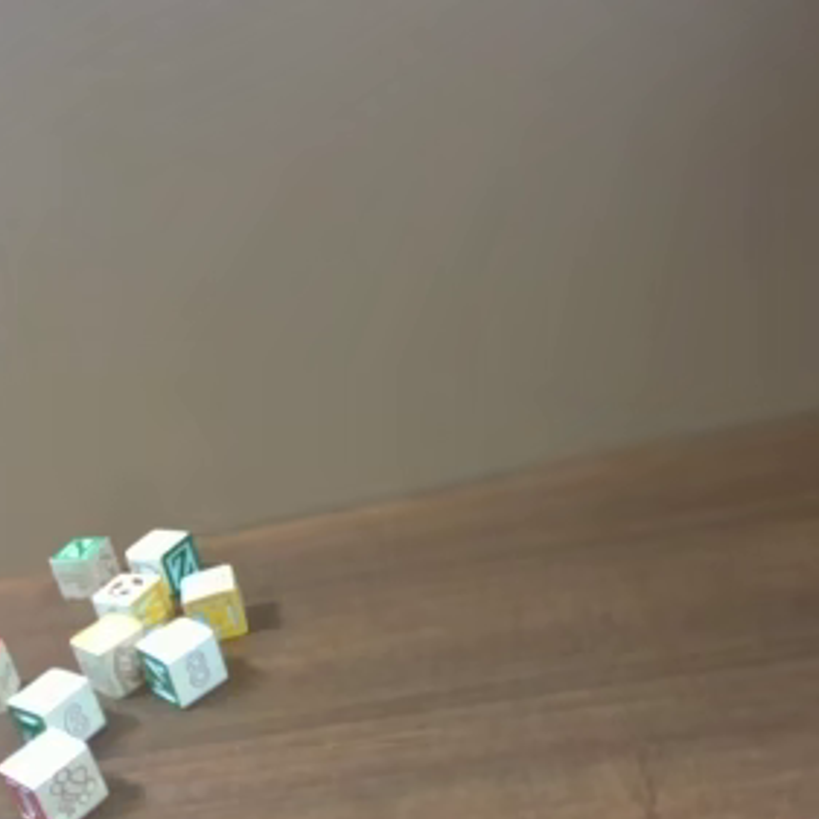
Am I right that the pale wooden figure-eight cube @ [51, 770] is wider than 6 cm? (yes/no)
No
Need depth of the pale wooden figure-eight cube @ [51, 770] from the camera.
39.6 cm
